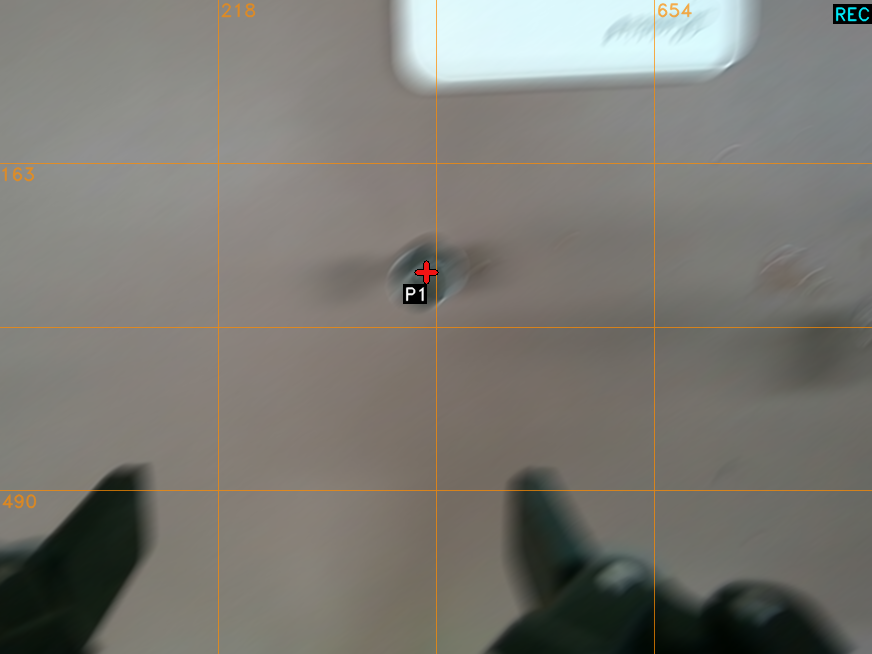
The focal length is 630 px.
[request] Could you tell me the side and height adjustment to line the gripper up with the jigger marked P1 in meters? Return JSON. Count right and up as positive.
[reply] {"right_m": 0.063, "up_m": 0.027}
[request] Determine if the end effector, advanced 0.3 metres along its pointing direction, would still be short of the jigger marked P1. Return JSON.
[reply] {"answer": true}
